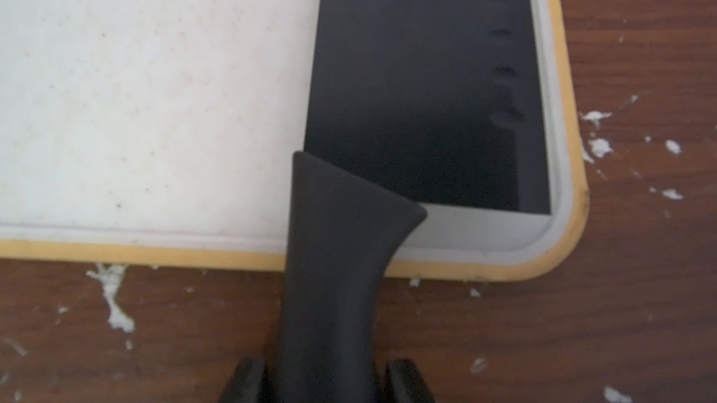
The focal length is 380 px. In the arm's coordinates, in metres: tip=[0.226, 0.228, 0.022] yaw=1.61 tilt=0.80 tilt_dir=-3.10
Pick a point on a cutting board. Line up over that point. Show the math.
Cutting board: at (51, 51)
Going straight down, the gripper lands at: (311, 367)
Gap right in the picture ≈ -0.084 m
Gap up in the picture ≈ 0.084 m
Picture right, in the arm's axes = (cos(yaw), sin(yaw)) = (cos(1.61), sin(1.61)) = (-0.039, 0.999)
Picture up, in the arm's axes = (-sin(yaw), cos(yaw)) = (-0.999, -0.039)
Move = gap right × picture right + gap up × picture up = -0.084 × (-0.039, 0.999) + 0.084 × (-0.999, -0.039) = (-0.081, -0.087) m
Goal = tip + move = (0.226, 0.228) + (-0.081, -0.087) = (0.145, 0.141) m
Length of the move = √((-0.081)² + (-0.087)²) = 0.119 m
Lined up before moving (within 0.02 m)? 0.119 ≥ 0.02, so no
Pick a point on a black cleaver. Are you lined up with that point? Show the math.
Black cleaver: at (423, 22)
Going straight down, the gripper lands at: (311, 367)
Gap right in the picture ≈ 0.037 m
Gap up in the picture ≈ 0.094 m
Picture right, in the arm's axes = (cos(yaw), sin(yaw)) = (cos(1.61), sin(1.61)) = (-0.039, 0.999)
Picture up, in the arm's axes = (-sin(yaw), cos(yaw)) = (-0.999, -0.039)
Move = gap right × picture right + gap up × picture up = 0.037 × (-0.039, 0.999) + 0.094 × (-0.999, -0.039) = (-0.095, 0.033) m
Goal = tip + move = (0.226, 0.228) + (-0.095, 0.033) = (0.131, 0.261) m
Length of the move = √((-0.095)² + 0.033²) = 0.101 m
Lined up (within 0.02 m)? 0.101 ≥ 0.02, so no
